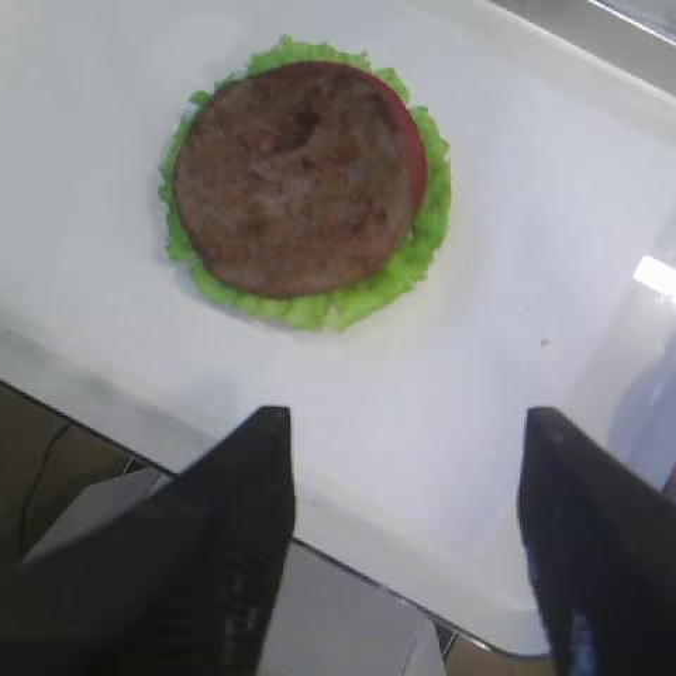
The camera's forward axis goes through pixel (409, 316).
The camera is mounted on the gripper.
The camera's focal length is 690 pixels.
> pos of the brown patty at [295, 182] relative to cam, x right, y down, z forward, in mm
(-43, -51, 259)
